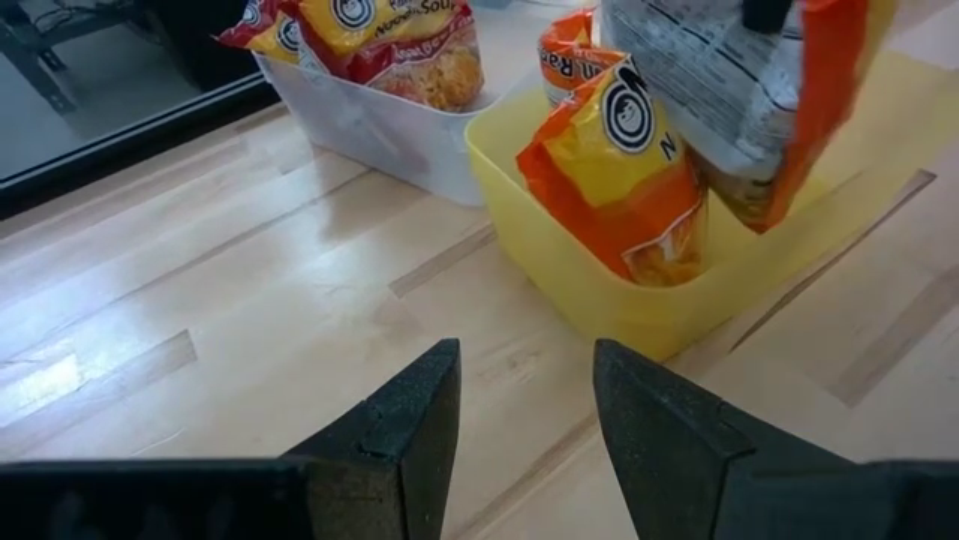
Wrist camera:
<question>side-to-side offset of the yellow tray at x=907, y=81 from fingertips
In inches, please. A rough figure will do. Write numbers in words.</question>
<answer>right seven inches</answer>
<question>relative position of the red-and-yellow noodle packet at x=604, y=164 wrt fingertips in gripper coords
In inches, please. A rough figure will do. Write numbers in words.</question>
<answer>right one inch; up one inch; forward three inches</answer>
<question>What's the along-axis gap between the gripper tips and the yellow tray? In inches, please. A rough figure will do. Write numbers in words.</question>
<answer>six inches</answer>
